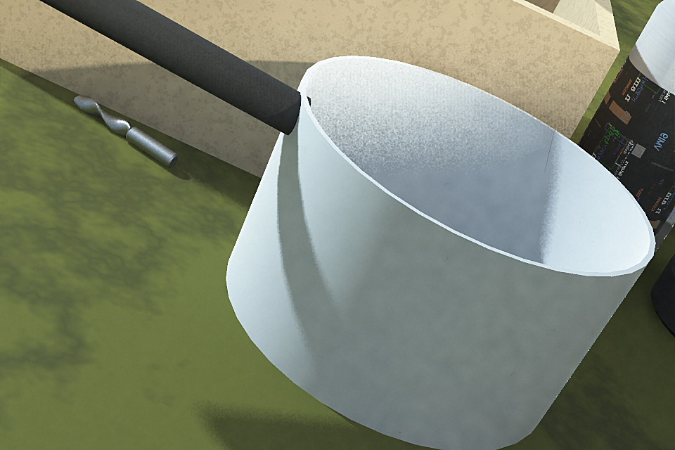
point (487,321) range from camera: 53.6 centimeters
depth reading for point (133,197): 66.1 centimeters
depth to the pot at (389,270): 53.2 centimeters
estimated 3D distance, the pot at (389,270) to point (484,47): 20.6 centimeters
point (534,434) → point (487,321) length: 11.7 centimeters
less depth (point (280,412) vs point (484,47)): point (280,412)
